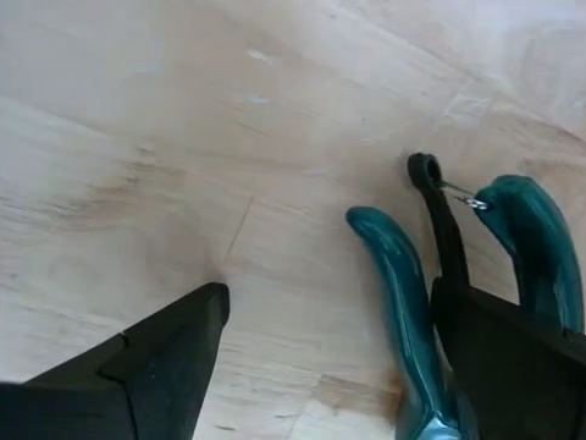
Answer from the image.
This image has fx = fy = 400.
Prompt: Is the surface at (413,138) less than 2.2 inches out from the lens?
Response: No.

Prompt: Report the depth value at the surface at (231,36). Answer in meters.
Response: 0.087 meters.

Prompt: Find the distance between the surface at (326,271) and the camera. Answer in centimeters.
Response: 10.4 centimeters.

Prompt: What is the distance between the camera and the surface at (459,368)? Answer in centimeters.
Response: 9.2 centimeters.

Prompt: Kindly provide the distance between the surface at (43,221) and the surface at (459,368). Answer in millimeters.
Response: 107 millimeters.

